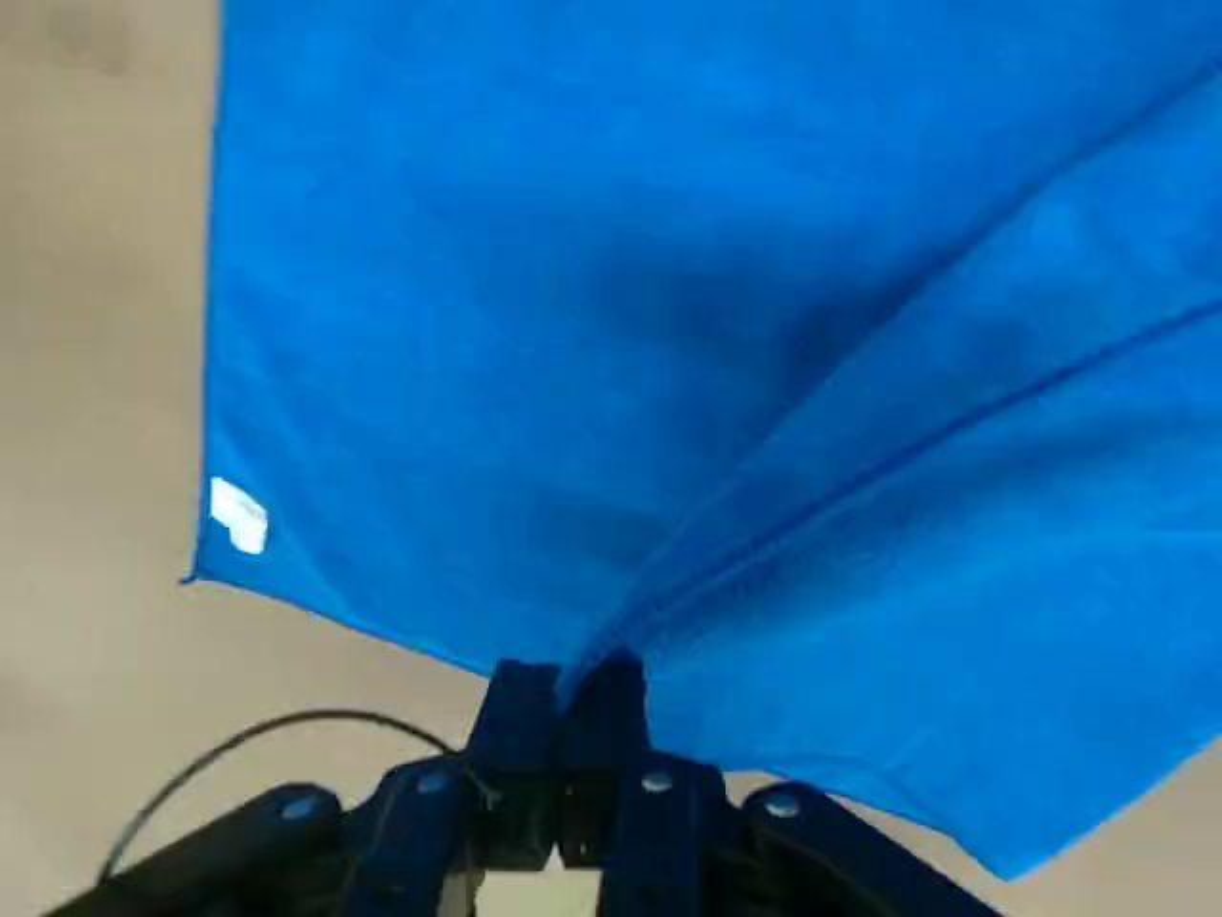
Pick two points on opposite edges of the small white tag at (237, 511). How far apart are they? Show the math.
Actual size ≈ 3.8 cm
Edge pixels: (212, 478), (264, 547)
Size in pixels = √((264 − 212)² + (547 − 478)²) = 86 px
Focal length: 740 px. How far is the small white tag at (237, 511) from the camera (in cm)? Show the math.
Distance = focal length × actual size / size in pixels = 740 × 3.8 / 86 = 32.7 cm
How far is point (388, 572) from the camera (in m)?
0.336
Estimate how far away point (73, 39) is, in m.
0.264
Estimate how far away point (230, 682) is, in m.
0.386
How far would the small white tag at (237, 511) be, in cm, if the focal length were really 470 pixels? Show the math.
Distance = focal length × actual size / size in pixels = 470 × 3.8 / 86 = 20.8 cm
